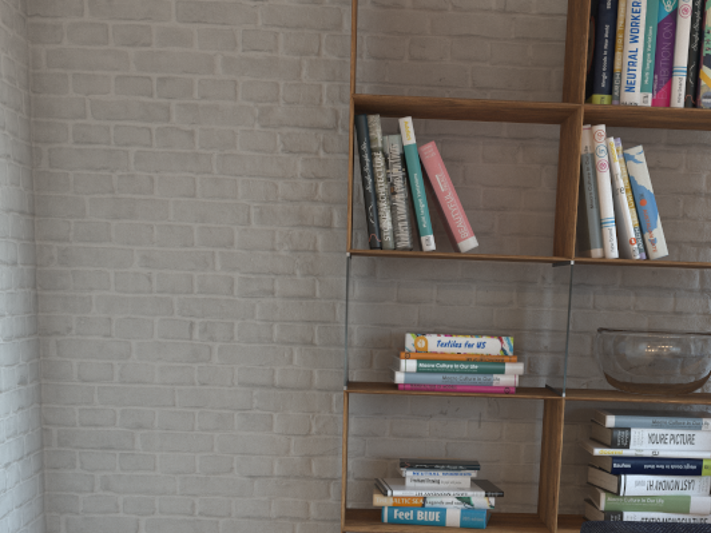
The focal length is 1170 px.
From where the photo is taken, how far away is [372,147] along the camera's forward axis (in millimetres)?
3595

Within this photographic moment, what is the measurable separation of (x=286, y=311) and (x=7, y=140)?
0.97m

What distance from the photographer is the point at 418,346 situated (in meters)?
3.57

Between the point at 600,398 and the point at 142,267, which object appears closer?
the point at 600,398

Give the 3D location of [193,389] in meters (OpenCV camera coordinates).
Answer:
(-0.54, 0.40, 3.92)

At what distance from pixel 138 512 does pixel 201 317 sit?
69 centimetres

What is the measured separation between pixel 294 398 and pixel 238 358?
0.22m

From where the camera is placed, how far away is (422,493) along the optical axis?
11.6 ft

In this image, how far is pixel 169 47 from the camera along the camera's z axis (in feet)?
12.9

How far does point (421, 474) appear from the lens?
11.9 ft

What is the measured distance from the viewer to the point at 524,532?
349 centimetres

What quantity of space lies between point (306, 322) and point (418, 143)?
0.67 metres

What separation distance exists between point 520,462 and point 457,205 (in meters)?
0.91

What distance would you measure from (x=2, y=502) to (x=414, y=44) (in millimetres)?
1901

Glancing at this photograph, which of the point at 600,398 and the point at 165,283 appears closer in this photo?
the point at 600,398

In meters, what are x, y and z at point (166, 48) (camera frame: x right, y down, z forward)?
(-0.58, -0.65, 3.94)

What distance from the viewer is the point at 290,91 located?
393 centimetres

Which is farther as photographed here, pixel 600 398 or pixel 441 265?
pixel 441 265

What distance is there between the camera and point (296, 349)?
12.8ft

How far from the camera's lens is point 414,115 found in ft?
12.4

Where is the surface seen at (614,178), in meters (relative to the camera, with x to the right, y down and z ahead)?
(0.76, -0.25, 3.58)
